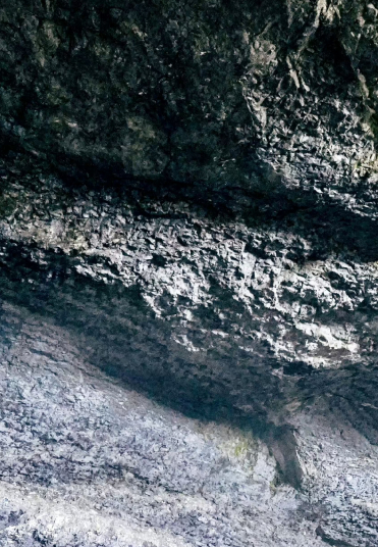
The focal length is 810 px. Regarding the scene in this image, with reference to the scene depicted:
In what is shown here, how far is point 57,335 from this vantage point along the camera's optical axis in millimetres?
12798

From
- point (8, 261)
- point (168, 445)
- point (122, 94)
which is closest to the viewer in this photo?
point (122, 94)

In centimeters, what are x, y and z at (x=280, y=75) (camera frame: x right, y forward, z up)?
(104, 923, 221)

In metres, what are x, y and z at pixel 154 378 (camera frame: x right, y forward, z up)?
(-0.57, 13.71, -1.78)

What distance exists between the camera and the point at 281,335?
39.2 feet

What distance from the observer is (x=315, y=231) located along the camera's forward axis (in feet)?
35.6

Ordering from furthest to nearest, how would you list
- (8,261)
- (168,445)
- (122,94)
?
(168,445)
(8,261)
(122,94)

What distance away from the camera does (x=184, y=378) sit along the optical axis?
1364cm

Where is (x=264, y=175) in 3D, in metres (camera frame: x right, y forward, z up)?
(0.95, 10.11, 1.21)

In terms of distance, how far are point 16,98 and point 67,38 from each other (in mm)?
972

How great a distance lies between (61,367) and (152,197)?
399 centimetres

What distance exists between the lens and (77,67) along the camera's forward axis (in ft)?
30.8

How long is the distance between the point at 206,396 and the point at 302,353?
2.50 meters

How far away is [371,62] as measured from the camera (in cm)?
915

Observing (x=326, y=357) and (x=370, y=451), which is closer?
(x=326, y=357)

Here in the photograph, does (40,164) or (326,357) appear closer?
(40,164)

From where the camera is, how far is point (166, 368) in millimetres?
13458

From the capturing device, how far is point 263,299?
37.5 feet

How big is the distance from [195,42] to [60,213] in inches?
120

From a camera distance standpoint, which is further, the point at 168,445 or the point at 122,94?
the point at 168,445

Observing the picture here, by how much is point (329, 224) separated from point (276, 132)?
165 centimetres

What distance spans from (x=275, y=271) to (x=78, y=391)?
4261 millimetres

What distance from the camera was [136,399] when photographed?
13944 millimetres
